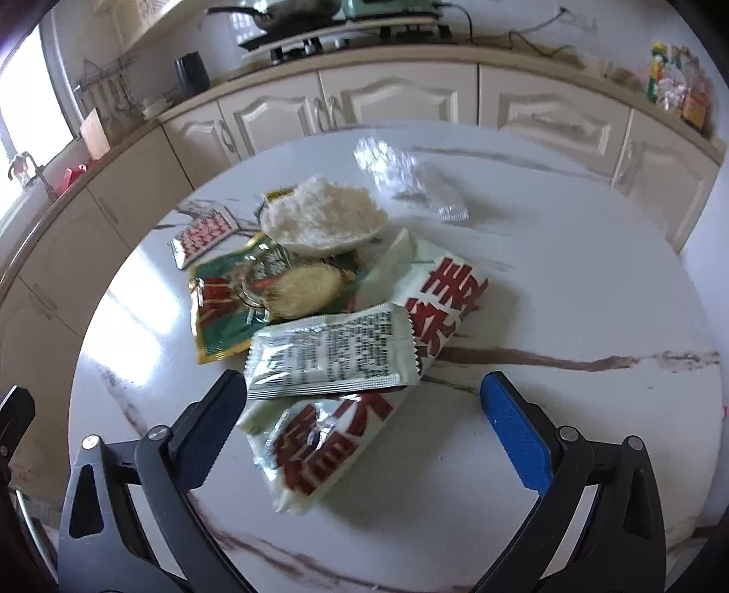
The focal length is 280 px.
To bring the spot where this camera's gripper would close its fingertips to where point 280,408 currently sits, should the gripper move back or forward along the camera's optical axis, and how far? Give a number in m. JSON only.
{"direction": "back", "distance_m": 0.030}

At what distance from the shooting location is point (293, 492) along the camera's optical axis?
0.08 metres

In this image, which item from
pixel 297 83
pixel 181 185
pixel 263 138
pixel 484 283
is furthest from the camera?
pixel 181 185

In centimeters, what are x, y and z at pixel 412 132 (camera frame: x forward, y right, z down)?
(27.9, 5.9, -18.3)

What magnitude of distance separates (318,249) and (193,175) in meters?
1.23

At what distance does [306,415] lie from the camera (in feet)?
0.31

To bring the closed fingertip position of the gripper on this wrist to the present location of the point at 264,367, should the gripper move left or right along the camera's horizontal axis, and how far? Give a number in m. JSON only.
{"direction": "left", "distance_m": 0.041}

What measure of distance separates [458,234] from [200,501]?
0.696 feet

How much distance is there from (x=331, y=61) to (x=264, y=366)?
72.9 centimetres

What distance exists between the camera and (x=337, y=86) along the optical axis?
0.58 meters

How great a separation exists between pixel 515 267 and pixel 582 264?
0.05 meters

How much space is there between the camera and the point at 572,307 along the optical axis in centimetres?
12.5

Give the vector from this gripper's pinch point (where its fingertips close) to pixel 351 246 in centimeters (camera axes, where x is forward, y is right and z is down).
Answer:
(1.2, -0.5, -6.1)

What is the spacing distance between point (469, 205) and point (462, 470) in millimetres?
168

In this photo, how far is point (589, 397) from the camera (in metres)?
0.10

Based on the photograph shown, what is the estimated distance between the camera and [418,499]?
3.47 inches

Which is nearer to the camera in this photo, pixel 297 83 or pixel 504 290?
pixel 504 290

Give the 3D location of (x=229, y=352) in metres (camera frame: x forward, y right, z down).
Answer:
(0.132, -0.067, 0.030)

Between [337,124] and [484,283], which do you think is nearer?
[484,283]

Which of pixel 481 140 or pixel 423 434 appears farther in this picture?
pixel 481 140

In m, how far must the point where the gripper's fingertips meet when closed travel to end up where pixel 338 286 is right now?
0.04

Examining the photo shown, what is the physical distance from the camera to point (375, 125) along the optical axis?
307 mm

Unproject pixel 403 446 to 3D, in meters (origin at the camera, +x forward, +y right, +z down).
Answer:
(0.103, 0.018, 0.062)

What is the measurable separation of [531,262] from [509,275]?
0.068ft

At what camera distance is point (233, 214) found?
0.23 m

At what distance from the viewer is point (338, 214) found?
14.3 centimetres

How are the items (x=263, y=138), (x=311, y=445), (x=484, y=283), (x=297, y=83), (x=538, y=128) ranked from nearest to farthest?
(x=311, y=445)
(x=484, y=283)
(x=538, y=128)
(x=297, y=83)
(x=263, y=138)
